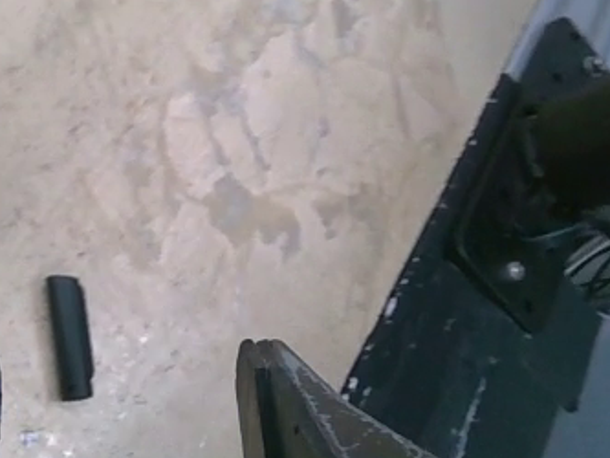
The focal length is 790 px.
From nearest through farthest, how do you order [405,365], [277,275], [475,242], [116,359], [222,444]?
1. [116,359]
2. [222,444]
3. [277,275]
4. [405,365]
5. [475,242]

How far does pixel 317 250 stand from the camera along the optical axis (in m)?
0.346

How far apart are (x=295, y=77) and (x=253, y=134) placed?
0.135 feet

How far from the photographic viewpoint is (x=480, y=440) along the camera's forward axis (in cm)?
37.4

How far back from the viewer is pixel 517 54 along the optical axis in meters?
0.482

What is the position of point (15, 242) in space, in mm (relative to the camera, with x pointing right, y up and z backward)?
(-98, -5, -256)

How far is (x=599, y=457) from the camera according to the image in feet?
1.407

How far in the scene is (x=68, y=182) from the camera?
0.274 metres

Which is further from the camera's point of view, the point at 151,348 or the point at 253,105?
the point at 253,105

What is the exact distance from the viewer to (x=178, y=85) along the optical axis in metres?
0.317

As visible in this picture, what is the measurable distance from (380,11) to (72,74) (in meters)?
0.184

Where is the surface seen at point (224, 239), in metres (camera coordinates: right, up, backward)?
(-0.033, -0.004, -0.315)

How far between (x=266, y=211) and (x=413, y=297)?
0.284 feet

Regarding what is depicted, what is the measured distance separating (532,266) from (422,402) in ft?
0.341

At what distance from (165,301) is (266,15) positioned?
0.477 feet

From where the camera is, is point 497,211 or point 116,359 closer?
point 116,359

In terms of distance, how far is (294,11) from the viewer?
37.0cm

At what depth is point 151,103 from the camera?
30.6 centimetres

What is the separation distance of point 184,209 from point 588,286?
0.251 m

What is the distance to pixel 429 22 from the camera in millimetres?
435

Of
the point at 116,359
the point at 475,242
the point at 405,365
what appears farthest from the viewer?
the point at 475,242

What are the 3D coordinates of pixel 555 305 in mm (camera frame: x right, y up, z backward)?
(127, -39, -433)

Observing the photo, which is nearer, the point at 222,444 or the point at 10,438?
the point at 10,438
